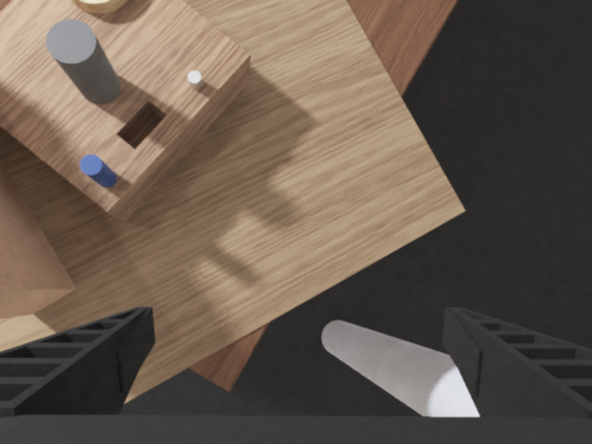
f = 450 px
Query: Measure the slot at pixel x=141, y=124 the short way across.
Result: 1.8 centimeters.
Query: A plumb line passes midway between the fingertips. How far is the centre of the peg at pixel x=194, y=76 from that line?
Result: 17.7 centimeters.
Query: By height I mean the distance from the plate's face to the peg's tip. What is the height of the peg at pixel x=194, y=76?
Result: 1.2 centimeters.
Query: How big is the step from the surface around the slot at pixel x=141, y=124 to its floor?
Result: 2.8 centimeters.
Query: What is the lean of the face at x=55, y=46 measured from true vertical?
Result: 90 degrees.
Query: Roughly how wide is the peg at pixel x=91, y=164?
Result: 1.4 centimeters.
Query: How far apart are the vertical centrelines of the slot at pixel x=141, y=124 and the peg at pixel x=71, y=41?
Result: 4.3 centimeters.
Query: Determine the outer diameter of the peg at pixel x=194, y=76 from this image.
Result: 1.0 centimeters.
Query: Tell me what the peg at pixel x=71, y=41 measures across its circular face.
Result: 3.0 centimeters.
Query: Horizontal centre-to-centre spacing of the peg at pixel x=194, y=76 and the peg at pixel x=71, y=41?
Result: 7.2 centimeters.
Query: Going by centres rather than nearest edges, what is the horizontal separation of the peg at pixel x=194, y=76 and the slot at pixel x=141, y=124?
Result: 5.3 centimeters.
